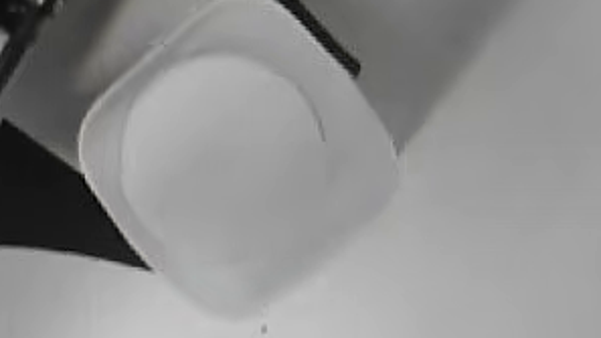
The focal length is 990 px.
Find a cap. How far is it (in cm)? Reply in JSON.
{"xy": [233, 134], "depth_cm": 17.6}
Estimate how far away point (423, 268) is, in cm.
29.7
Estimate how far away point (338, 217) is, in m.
0.202
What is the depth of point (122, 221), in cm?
19.6
